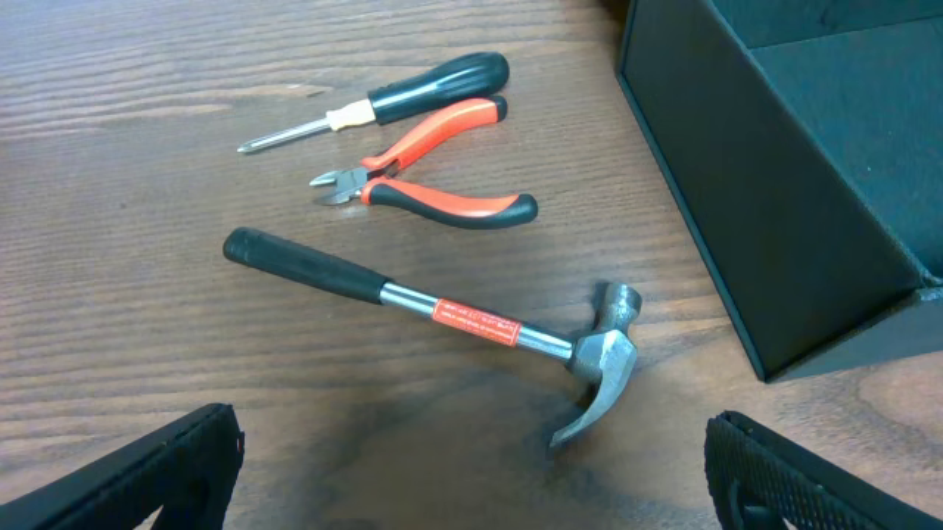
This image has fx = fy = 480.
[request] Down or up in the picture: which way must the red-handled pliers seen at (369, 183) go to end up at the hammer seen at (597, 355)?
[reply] down
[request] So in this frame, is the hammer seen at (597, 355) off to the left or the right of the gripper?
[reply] right
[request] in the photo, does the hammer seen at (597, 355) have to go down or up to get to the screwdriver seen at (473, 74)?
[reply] up
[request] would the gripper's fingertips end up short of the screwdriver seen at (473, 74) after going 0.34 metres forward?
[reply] No
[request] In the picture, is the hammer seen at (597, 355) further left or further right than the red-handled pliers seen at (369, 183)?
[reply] right
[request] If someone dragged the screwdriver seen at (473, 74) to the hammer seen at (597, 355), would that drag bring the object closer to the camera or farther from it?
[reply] closer
